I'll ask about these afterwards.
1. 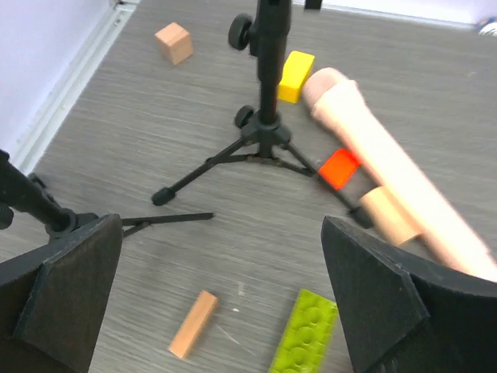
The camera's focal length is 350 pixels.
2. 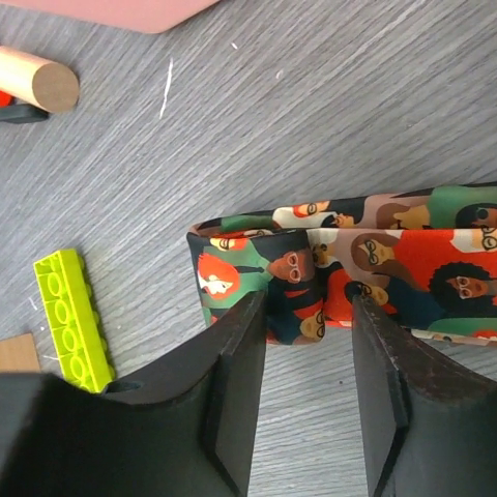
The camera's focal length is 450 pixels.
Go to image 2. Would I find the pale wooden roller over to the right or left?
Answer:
left
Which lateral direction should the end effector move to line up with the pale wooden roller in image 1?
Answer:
right
